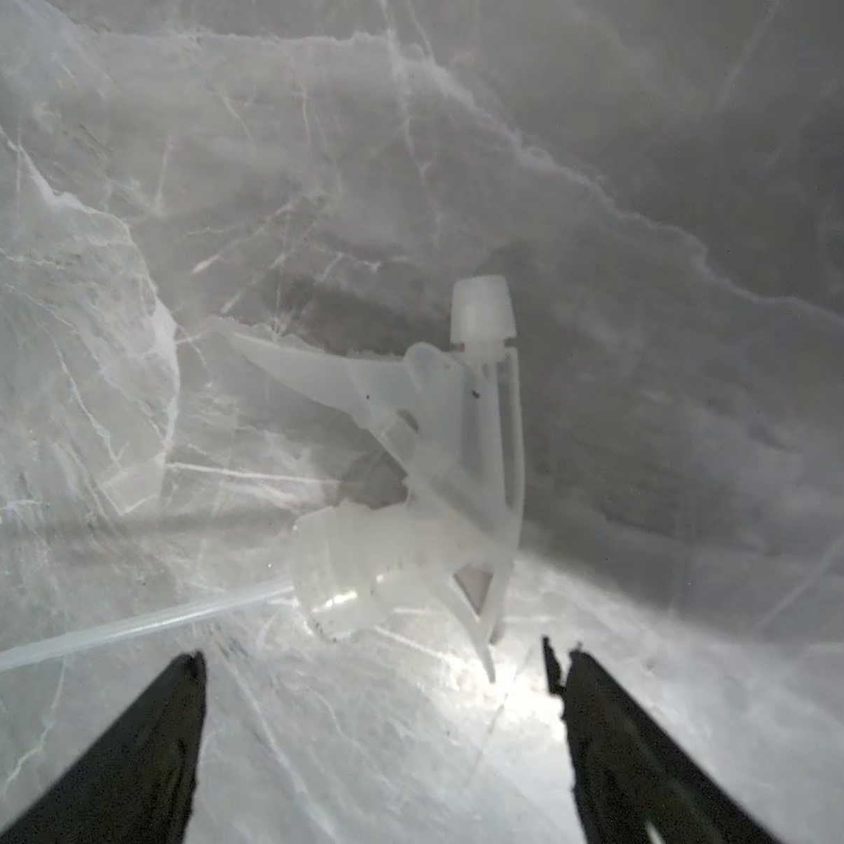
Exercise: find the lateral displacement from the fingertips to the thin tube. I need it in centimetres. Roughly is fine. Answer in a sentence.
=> The side-to-side move that centers the gripper on the thin tube is 5 cm to the left.
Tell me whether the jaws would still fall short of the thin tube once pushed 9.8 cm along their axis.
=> no
